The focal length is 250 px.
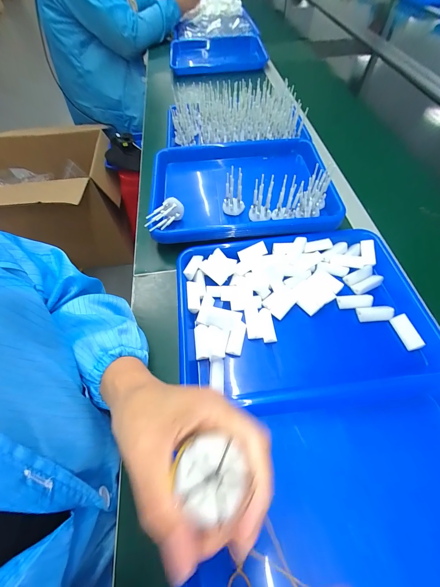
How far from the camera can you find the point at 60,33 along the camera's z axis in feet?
3.027

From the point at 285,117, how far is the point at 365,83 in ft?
5.775

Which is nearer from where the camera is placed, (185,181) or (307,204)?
(307,204)

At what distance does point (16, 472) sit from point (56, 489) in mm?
36

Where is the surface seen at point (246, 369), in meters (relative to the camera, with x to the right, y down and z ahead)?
(0.035, 0.100, 0.323)

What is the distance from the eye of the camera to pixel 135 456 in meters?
0.147

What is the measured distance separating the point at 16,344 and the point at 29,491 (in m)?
0.095

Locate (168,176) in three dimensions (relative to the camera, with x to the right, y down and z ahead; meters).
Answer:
(-0.106, -0.240, 0.509)

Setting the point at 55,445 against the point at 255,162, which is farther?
the point at 255,162

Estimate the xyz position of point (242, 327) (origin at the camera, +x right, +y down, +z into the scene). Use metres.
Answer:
(0.032, 0.048, 0.346)

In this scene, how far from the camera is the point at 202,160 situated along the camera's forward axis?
0.534 metres

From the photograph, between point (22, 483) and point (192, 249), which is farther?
point (192, 249)

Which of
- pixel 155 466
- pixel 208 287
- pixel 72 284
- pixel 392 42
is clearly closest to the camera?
pixel 155 466

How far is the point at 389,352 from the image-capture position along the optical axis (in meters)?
0.324

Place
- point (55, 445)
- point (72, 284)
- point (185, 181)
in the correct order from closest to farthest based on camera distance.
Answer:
point (55, 445) < point (72, 284) < point (185, 181)

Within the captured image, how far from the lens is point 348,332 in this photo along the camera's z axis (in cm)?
34.2

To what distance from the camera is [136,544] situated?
10.24 inches

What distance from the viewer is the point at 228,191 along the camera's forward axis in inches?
16.74

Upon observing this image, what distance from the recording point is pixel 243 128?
0.596 m

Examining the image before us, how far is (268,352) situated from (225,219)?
25.7 centimetres

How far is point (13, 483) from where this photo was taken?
15.4 cm

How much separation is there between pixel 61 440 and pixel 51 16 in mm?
1400

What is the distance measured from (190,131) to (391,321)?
0.603m
